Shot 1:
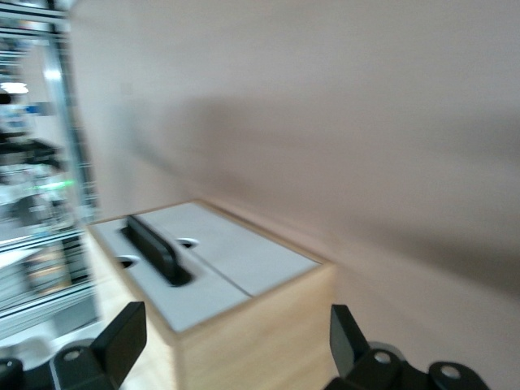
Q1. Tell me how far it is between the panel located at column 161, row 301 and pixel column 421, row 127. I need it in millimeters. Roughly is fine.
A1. 283 mm

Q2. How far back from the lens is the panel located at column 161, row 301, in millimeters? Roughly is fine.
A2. 306 mm

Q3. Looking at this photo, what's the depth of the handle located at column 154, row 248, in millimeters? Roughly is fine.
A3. 368 mm

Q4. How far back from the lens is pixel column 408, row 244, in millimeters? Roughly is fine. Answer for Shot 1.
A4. 287 mm

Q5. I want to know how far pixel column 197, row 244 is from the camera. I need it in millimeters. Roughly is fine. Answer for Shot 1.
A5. 424 mm

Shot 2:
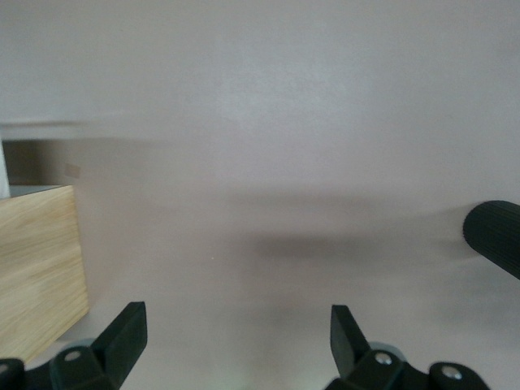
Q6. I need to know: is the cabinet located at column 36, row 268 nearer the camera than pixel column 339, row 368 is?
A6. no

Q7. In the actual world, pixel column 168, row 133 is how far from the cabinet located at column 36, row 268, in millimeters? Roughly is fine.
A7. 301 mm

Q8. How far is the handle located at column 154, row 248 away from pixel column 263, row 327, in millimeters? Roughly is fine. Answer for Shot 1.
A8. 155 mm

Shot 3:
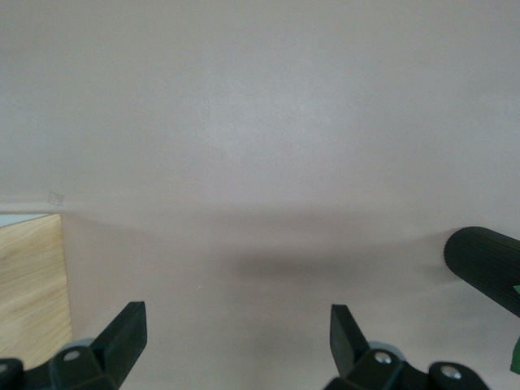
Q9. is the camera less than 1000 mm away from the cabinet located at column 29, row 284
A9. yes

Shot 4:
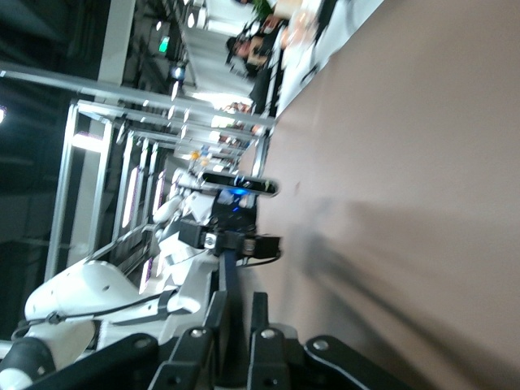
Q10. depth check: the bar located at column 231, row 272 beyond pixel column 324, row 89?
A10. no

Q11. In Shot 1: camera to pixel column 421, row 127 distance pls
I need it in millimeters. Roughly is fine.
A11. 257 mm

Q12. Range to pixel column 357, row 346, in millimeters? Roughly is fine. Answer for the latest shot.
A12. 341 mm

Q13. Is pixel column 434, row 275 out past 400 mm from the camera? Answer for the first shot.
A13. no

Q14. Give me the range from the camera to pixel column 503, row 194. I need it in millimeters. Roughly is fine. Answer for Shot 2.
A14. 511 mm

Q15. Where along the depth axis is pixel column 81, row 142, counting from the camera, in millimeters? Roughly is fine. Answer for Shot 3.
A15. 550 mm

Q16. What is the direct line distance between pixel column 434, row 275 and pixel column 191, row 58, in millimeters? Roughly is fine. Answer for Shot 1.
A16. 472 mm

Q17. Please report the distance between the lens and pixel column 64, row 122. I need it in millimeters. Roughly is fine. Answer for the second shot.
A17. 556 mm

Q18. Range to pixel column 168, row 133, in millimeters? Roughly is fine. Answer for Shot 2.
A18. 543 mm

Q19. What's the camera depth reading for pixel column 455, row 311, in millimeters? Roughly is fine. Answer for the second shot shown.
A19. 557 mm

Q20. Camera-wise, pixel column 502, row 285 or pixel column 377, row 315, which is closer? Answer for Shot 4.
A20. pixel column 502, row 285

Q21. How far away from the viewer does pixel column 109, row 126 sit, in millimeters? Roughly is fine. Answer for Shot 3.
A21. 544 mm

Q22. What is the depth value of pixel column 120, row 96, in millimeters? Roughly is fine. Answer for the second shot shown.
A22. 538 mm

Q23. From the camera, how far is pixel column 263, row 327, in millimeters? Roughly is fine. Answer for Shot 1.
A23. 311 mm

